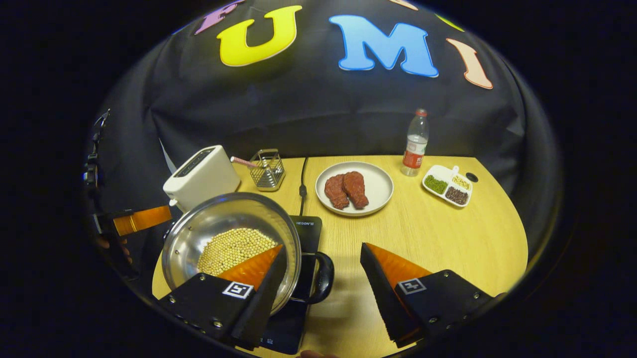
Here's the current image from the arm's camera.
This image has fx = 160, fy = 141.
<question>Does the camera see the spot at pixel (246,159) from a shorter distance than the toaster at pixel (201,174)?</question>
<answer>no</answer>
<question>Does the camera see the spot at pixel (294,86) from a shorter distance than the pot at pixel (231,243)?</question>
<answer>no</answer>
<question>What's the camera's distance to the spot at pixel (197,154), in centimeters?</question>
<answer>37.1 cm</answer>
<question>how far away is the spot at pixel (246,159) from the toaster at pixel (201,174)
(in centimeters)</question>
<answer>30.1 cm</answer>
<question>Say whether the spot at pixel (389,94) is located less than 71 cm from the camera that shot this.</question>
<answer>yes</answer>
